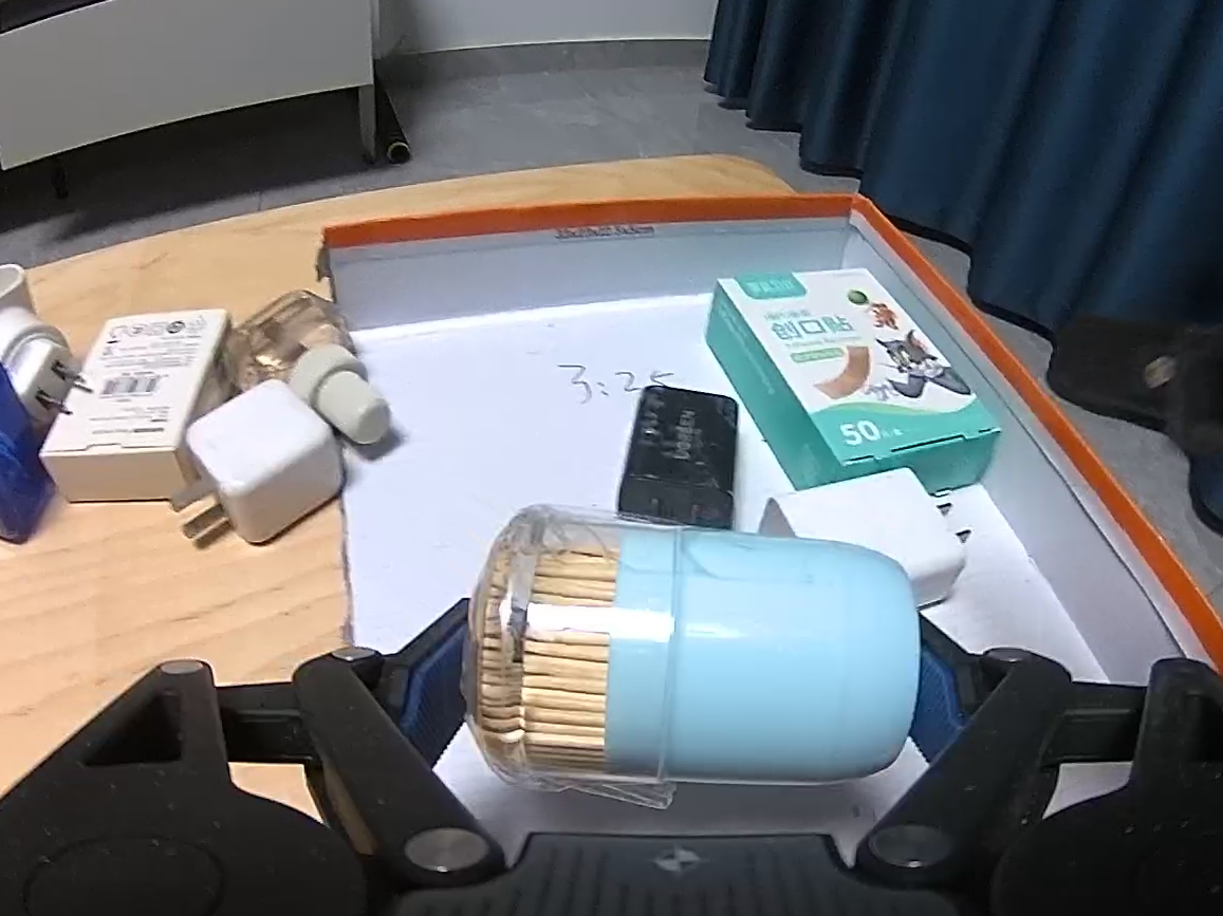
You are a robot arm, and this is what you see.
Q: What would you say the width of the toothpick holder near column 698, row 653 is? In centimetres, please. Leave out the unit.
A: 4
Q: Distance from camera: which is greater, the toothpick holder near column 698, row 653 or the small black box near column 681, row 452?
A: small black box
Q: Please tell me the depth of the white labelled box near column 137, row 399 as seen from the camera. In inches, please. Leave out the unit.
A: 9
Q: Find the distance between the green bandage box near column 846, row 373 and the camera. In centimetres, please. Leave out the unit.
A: 26
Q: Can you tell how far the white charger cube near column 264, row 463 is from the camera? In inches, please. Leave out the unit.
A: 8
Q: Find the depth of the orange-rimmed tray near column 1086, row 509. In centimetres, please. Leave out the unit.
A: 22
